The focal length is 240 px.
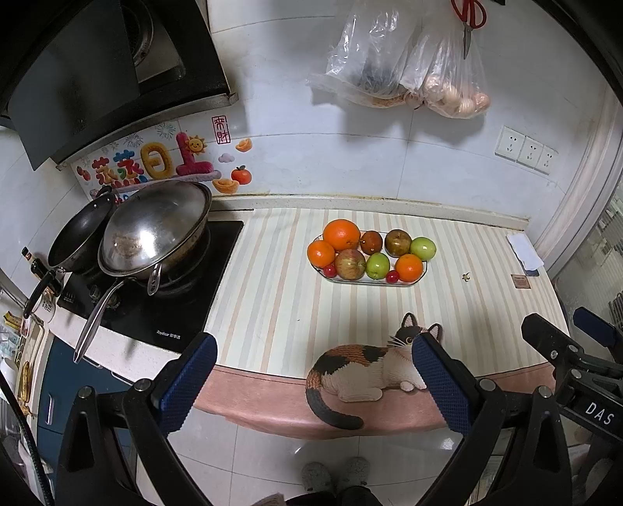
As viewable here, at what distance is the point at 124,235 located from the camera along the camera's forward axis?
37.7cm

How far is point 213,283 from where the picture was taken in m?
0.532

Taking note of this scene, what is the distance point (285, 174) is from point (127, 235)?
43.3 centimetres

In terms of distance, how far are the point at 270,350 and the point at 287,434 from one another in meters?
0.201

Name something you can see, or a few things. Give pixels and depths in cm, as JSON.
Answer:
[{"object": "red apple", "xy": [349, 264], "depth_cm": 47.8}, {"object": "cat-shaped mat", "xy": [370, 370], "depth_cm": 40.0}, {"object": "oval white plate", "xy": [423, 273], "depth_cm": 51.4}, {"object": "lidded wok", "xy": [154, 230], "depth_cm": 40.0}]

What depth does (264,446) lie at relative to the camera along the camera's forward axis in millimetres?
874

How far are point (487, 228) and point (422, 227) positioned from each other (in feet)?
0.853

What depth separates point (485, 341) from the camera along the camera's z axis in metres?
0.406

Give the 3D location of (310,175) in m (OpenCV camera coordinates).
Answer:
(-0.006, -0.238, 0.619)

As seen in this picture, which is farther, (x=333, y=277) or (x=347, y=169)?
(x=347, y=169)

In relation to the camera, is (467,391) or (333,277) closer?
(467,391)

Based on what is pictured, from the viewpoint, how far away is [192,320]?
0.469 m

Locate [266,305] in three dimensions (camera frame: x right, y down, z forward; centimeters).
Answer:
(-9.7, 9.0, 49.8)

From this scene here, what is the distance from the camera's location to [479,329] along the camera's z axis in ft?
1.397

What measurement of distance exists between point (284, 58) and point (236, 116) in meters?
0.191

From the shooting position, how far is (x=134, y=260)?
1.224ft

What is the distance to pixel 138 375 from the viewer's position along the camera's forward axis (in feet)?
1.259
